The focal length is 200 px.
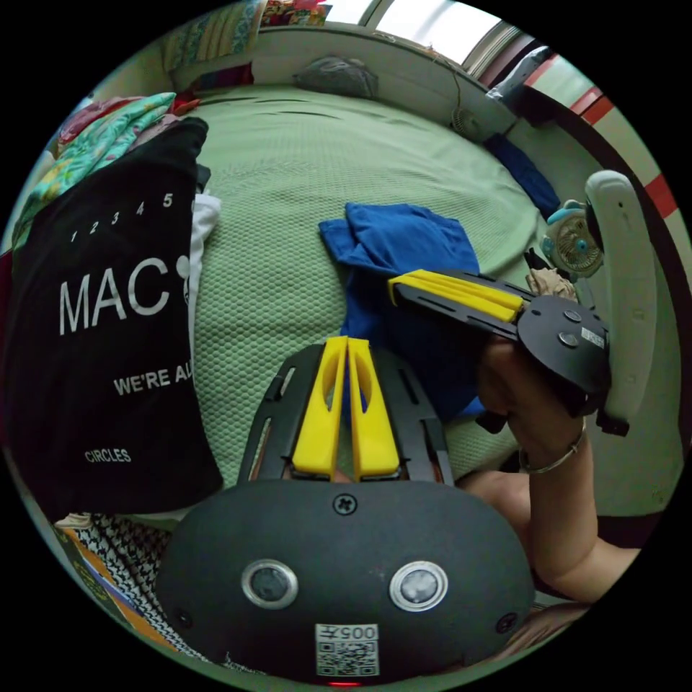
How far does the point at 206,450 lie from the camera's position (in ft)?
0.53

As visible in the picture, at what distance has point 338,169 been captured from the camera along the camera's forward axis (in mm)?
287

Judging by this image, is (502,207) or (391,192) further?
(502,207)

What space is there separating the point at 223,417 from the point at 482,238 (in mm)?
595

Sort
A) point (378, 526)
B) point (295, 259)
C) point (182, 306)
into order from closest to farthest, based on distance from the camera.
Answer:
point (378, 526) → point (182, 306) → point (295, 259)

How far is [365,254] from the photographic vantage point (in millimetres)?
230

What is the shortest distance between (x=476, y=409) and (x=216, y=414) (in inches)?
13.30

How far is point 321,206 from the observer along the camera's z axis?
0.837 feet

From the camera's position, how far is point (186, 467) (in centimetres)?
13.6

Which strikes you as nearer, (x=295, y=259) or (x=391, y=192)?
(x=295, y=259)

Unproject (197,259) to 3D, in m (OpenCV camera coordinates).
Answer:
(-0.166, -0.102, 0.173)

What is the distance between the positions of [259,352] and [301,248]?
0.14 m

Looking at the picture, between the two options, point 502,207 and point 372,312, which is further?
point 502,207

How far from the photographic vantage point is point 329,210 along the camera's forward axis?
0.26 metres

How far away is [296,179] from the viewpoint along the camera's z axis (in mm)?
256

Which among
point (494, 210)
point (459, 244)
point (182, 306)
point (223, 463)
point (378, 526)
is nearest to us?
point (378, 526)

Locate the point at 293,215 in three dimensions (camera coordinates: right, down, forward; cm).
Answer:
(-7.7, -19.0, 24.1)

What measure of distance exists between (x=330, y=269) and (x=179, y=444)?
10.00 inches

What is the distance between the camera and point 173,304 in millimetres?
122

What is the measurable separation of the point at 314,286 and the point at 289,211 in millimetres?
128

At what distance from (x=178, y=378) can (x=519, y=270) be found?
66.9 centimetres

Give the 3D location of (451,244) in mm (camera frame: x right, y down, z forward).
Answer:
(175, -183, 292)

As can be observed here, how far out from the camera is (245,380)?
0.656ft
